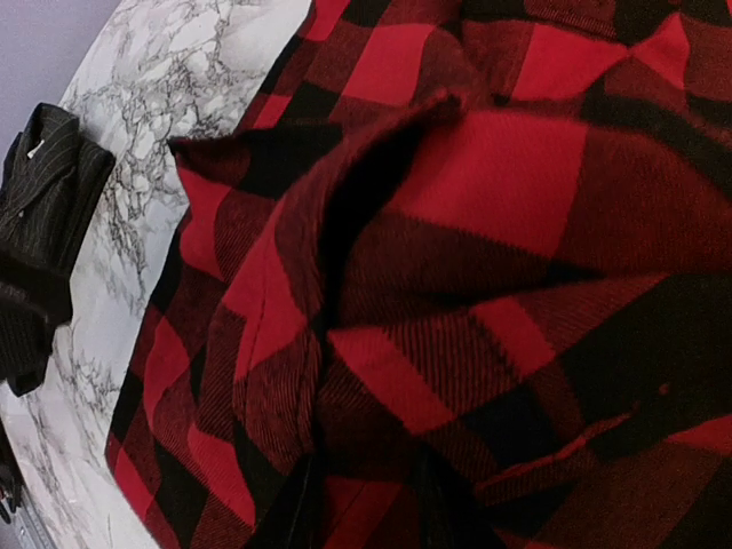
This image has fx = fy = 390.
How far away from the viewer does pixel (434, 518) sit? Give it in metres. A rough figure will do. Just the number.
0.07
For this image, determine the depth of pixel (331, 175). Give it in metres. A rough figure will do. Just the number.
0.09
What depth would a depth sensor at the camera report for pixel (490, 152)? Give it in metres. A rough figure will do. Just the number.
0.08
Tell me how far into the scene pixel (687, 318) sits, measured from the camera. Give it in metres. A rough figure will do. Just the number.
0.06
How far into the scene is pixel (41, 244), counting from the camera? Give it in metres. A rough figure will do. Just the number.
0.23
